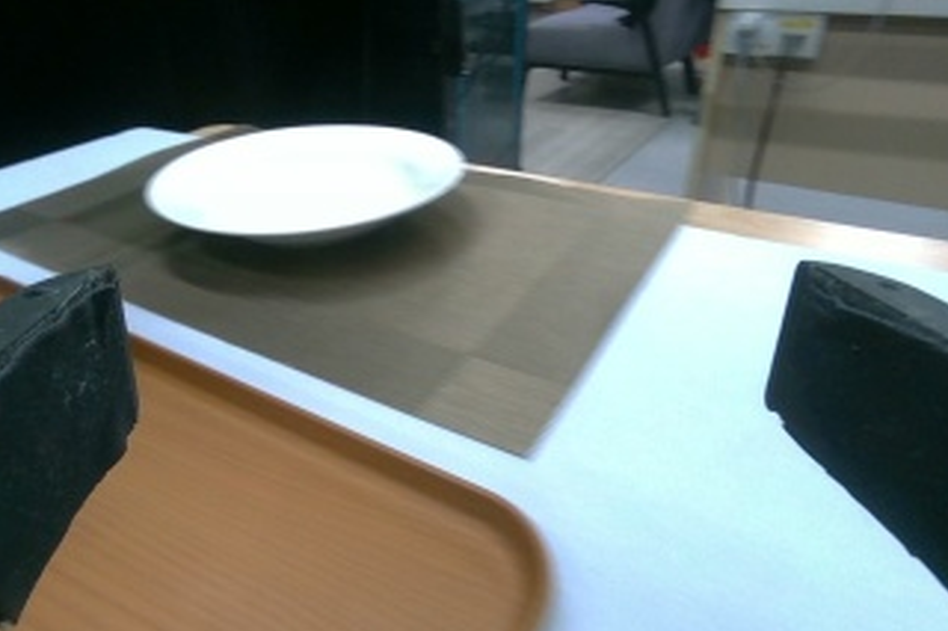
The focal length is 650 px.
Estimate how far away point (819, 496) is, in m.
0.226
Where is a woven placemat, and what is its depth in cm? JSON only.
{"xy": [445, 312], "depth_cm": 34.4}
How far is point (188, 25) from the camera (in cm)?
130.9
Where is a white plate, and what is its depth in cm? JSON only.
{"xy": [303, 185], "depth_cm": 49.5}
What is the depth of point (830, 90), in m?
1.281
